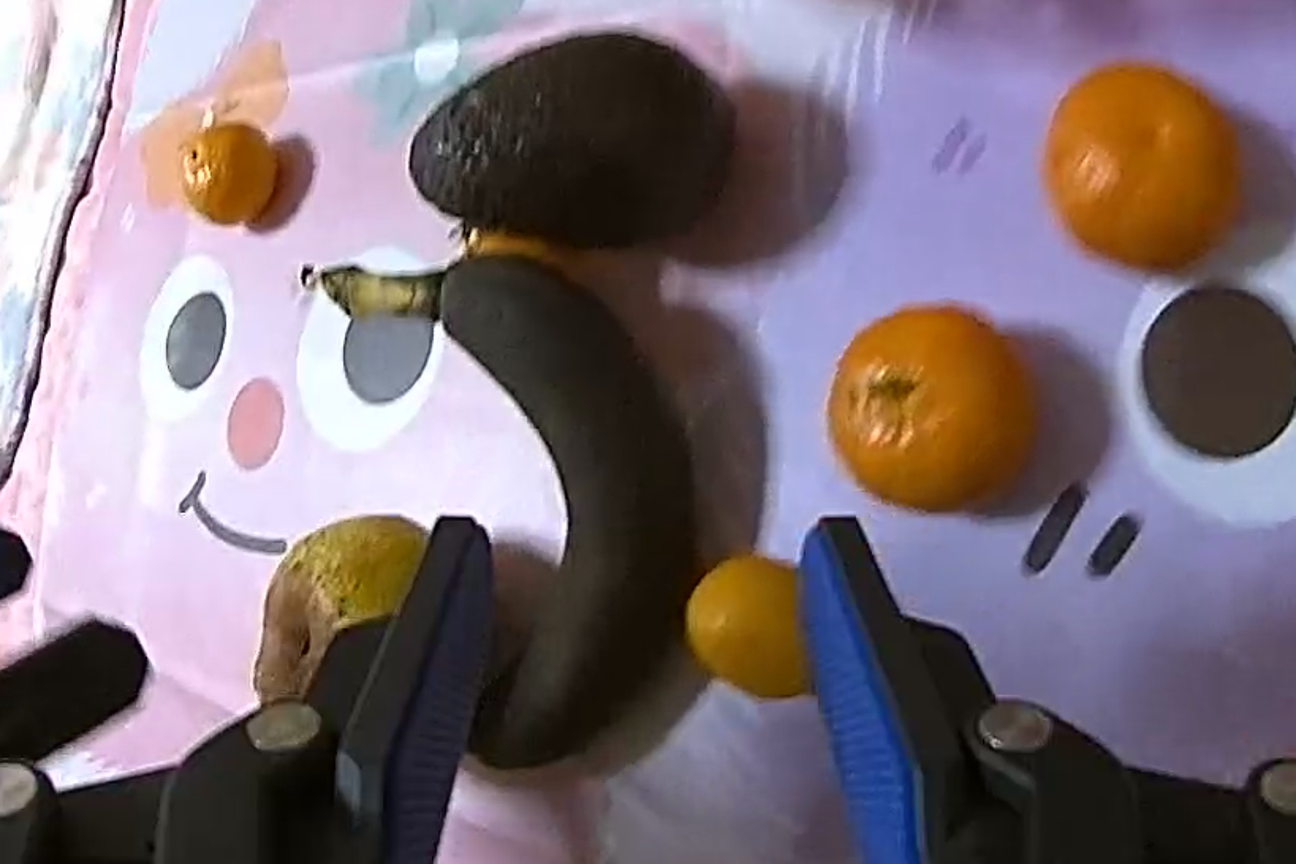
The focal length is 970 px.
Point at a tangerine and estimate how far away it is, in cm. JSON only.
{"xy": [936, 397], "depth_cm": 18.4}
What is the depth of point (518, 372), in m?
0.225
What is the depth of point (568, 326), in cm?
22.4
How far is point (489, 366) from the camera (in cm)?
22.9
